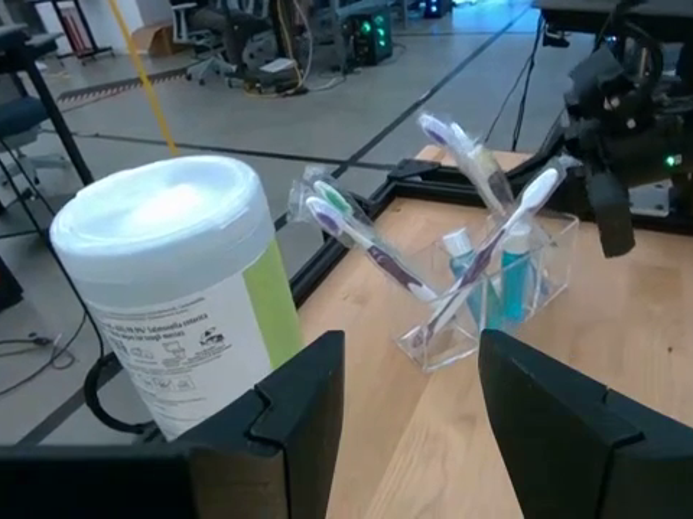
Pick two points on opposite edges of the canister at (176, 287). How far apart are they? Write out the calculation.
Actual span ~ 9.5 cm
Endpoints: (102, 328), (274, 235)
Span in the image = sqrt((274 - 102)**2 + (328 - 235)**2) = 196 px
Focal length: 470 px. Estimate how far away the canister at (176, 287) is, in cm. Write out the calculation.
Distance from the camera = focal length * actual span / span in the image = 470 * 9.5 / 196 = 22.8 cm
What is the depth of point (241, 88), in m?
4.448
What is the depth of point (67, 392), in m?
1.547
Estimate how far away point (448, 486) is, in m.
0.313
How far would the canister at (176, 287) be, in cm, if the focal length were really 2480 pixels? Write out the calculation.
Distance from the camera = focal length * actual span / span in the image = 2480 * 9.5 / 196 = 120.2 cm
